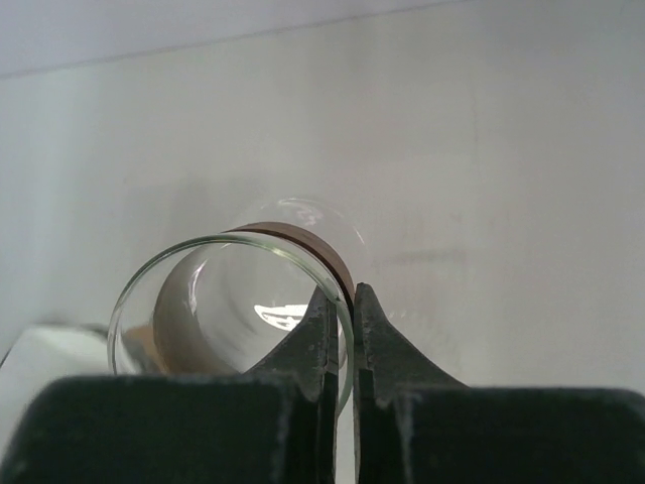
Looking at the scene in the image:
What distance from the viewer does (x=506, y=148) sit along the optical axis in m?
0.448

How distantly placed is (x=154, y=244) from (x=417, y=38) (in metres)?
0.397

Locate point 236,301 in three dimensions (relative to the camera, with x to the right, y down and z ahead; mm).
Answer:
(-34, 24, 178)

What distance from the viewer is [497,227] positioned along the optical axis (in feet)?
1.428

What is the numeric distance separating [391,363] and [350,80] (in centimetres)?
48.4

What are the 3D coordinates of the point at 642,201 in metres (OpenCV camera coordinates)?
(0.315, -0.040, 0.403)

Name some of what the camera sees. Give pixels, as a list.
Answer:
- glass (224, 312)

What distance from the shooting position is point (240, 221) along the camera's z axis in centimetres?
51.5

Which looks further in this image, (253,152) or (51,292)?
(51,292)

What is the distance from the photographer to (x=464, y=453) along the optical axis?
0.029 m

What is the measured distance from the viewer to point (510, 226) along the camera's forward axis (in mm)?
432

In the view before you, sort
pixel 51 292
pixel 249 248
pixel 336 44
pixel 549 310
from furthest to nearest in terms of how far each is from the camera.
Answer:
pixel 51 292
pixel 336 44
pixel 549 310
pixel 249 248

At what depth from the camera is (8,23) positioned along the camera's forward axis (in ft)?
1.804

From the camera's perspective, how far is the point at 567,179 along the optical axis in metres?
0.426

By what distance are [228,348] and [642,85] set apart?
490 millimetres

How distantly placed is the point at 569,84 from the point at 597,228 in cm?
15.9

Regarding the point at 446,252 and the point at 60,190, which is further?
the point at 60,190

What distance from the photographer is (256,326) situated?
17.8cm
